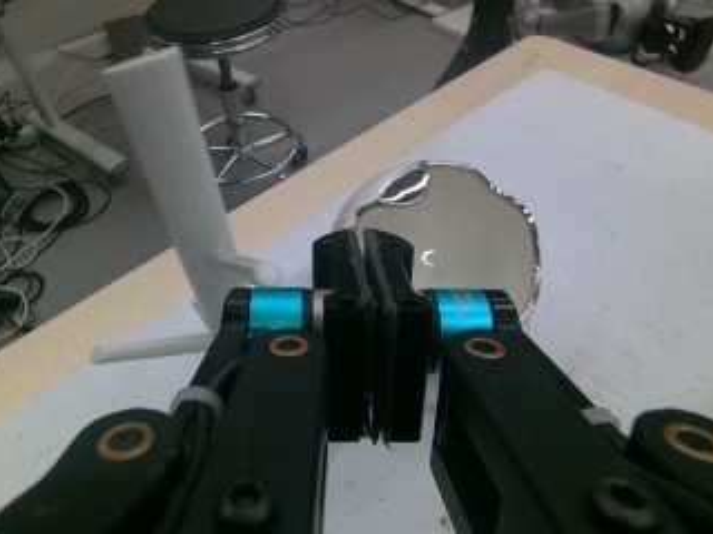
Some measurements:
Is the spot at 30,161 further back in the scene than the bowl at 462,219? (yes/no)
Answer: yes
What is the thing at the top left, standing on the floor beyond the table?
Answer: It's a round stool with a dark seat and a shiny metal base with a foot ring.
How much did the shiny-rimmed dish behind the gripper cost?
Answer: I can't tell what it cost, since nothing in the photo shows a price.
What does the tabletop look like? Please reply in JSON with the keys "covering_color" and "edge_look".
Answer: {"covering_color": "white", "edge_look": "light wood"}
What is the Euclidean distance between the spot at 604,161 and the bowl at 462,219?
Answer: about 246 millimetres
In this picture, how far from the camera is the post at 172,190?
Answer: about 149 millimetres
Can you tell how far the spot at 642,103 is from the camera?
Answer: about 583 millimetres
